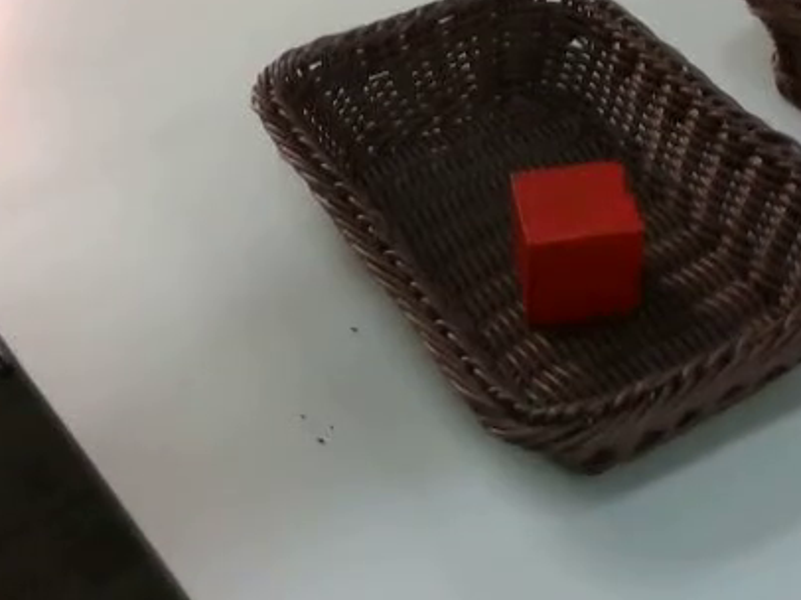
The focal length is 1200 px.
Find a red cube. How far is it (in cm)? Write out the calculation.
Position in the image: (581, 229)
Edges: (569, 167), (589, 318)
Size in pixels = √((589 − 569)² + (318 − 167)²) = 152 px
Real size ≈ 6.6 cm
Depth = focal length × real size / size in pixels = 1200 × 6.6 / 152 = 52.1 cm
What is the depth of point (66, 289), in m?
0.582
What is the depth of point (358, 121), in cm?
61.6
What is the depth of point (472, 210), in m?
0.590
